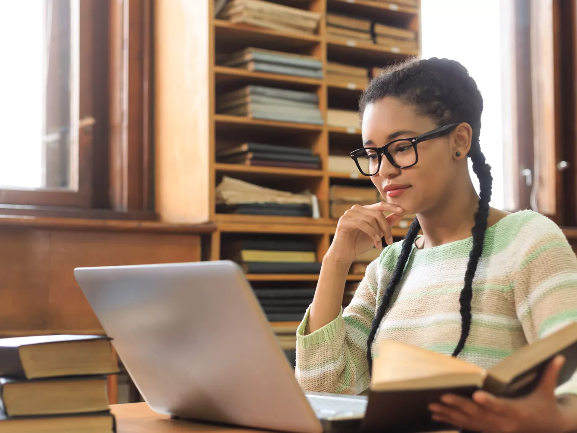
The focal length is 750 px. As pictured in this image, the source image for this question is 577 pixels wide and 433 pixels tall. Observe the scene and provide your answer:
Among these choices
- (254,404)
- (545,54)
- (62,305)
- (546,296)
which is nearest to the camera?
(254,404)

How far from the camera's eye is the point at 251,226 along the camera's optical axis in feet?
8.92

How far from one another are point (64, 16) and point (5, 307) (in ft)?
4.09

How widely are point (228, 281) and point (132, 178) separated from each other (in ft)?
7.69

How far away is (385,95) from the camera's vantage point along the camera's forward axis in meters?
1.25

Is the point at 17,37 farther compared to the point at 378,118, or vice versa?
the point at 17,37

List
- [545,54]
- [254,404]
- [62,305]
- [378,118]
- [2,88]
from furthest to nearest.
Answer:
[545,54]
[2,88]
[62,305]
[378,118]
[254,404]

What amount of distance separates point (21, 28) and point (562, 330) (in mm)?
2679

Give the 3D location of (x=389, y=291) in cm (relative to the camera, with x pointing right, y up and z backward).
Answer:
(17, -13, -128)

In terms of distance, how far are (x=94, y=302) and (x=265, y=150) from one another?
189 centimetres

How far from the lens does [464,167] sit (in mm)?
1269

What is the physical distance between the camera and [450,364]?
66 centimetres

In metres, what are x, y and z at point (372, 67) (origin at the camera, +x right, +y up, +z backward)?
(0.37, 0.66, -3.31)

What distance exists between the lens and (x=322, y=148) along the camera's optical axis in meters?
2.92

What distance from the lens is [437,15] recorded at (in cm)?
386

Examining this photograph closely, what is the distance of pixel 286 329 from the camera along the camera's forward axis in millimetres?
2704

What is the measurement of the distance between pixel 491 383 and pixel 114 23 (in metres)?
2.68

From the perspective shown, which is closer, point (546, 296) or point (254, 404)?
point (254, 404)

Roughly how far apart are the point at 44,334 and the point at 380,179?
1.54 m

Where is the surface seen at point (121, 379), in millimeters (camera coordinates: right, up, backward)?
(-595, -583, -2706)

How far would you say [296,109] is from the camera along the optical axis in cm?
287

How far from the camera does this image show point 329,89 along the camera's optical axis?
3.10m

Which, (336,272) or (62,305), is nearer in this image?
(336,272)
